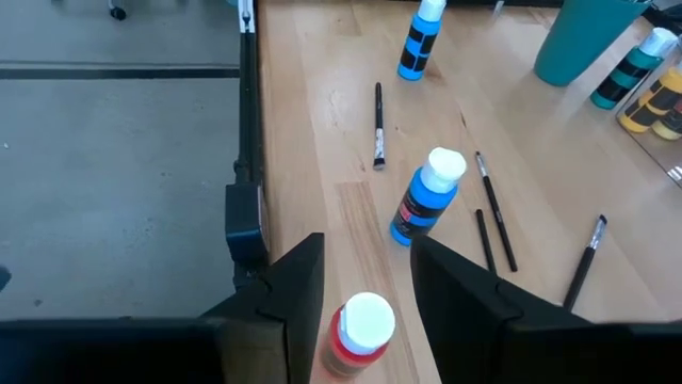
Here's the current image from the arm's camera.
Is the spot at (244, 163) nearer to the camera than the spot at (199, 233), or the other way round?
the spot at (244, 163)
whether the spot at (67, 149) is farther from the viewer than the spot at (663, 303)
yep
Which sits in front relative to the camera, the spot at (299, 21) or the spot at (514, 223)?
the spot at (514, 223)
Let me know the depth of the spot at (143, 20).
1.801 metres
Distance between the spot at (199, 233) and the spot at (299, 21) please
0.856 metres
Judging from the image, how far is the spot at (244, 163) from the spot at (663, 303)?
0.399 metres
